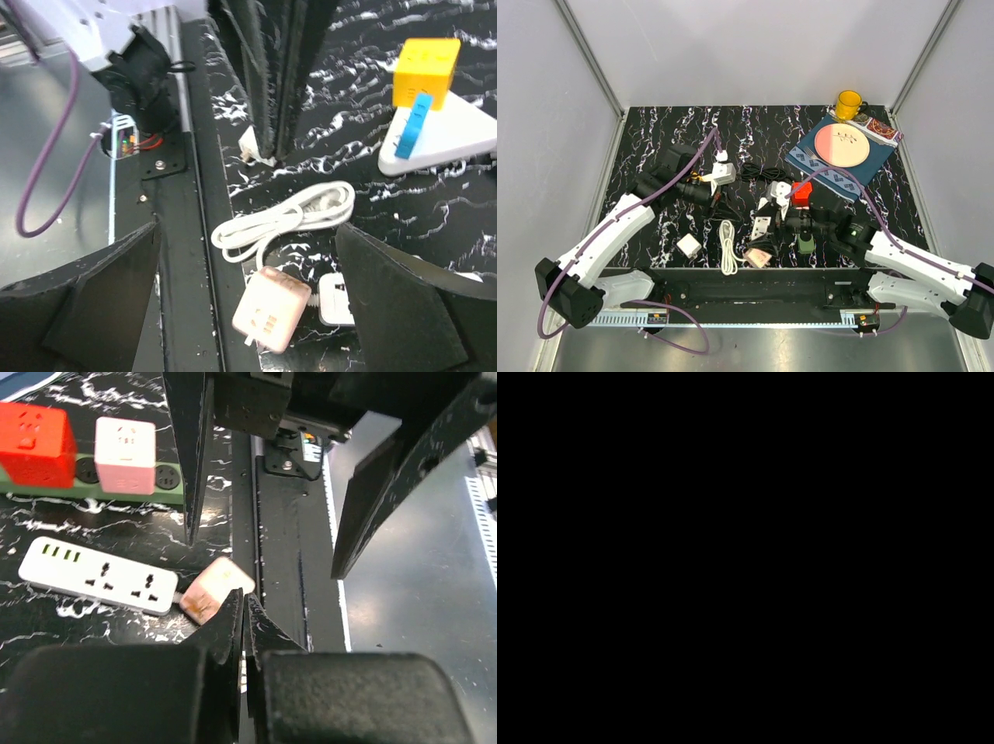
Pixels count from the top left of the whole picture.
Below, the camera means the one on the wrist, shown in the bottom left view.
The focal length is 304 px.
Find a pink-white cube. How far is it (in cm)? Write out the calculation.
Position in the image: (124, 447)
Opposite edges: (124, 492), (126, 419)
Size in pixels = √((126 - 124)² + (492 - 419)²) = 73 px
Physical size ≈ 8.1 cm
Depth = focal length · physical size / size in pixels = 304 · 8.1 / 73 = 33.7 cm
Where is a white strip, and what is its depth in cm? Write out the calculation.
Position in the image: (98, 583)
Opposite edges: (25, 557), (173, 597)
Size in pixels = √((173 - 25)² + (597 - 557)²) = 153 px
Physical size ≈ 15.9 cm
Depth = focal length · physical size / size in pixels = 304 · 15.9 / 153 = 31.6 cm
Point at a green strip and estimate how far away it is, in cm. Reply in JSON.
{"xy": [132, 496], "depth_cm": 38.6}
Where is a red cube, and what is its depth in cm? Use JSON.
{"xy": [35, 438], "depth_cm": 29.3}
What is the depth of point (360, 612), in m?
0.452
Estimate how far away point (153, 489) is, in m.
0.367
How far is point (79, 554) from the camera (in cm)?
33.1
